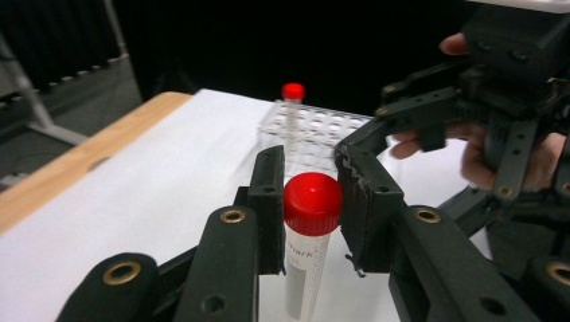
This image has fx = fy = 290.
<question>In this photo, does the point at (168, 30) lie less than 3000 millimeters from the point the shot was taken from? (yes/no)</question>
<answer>Yes</answer>
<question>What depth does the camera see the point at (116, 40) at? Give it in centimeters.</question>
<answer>Roughly 226.3 centimeters</answer>
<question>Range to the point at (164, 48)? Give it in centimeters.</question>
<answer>Roughly 134.6 centimeters</answer>
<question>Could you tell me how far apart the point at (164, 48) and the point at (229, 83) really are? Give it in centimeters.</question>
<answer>Roughly 38.2 centimeters</answer>
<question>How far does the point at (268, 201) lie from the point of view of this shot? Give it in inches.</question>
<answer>Roughly 3.1 inches</answer>
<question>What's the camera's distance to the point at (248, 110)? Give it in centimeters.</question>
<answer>Roughly 54.0 centimeters</answer>
